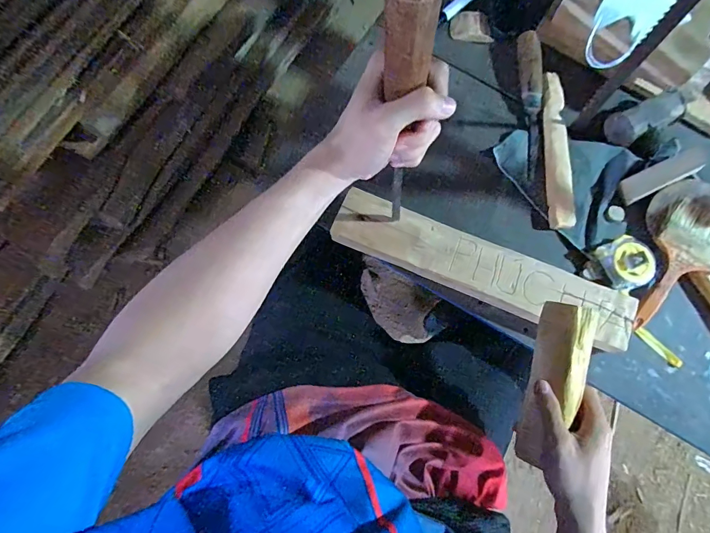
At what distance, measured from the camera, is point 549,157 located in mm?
553

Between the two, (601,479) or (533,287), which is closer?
(601,479)

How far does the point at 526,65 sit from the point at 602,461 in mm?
536

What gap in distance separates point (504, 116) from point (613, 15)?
0.184 m

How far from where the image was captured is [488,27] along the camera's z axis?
0.616m

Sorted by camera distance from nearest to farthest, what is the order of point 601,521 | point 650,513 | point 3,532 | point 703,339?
point 3,532 → point 601,521 → point 703,339 → point 650,513

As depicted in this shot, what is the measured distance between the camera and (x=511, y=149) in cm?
56.6

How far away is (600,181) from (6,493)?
0.671 metres

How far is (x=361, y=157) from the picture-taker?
0.312 m

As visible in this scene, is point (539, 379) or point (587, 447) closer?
point (587, 447)

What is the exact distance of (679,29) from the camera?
19.80 inches

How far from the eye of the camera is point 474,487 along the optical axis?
44.5 centimetres

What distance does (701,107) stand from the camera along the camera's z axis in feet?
1.867

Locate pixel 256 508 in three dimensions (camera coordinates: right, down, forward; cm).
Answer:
(-8.2, 20.4, 32.6)

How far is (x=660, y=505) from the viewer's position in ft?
3.726

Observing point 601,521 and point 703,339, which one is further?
point 703,339

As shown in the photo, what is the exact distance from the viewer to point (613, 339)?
0.467 m

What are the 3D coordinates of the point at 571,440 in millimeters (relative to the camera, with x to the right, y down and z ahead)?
(211, 170, 358)

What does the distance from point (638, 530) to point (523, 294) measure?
48.05 inches

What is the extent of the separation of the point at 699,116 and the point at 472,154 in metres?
0.359

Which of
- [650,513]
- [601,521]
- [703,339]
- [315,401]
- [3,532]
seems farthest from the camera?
[650,513]

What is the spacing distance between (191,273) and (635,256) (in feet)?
1.747

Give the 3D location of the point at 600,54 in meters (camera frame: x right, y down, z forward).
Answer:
(0.351, -0.299, 0.555)
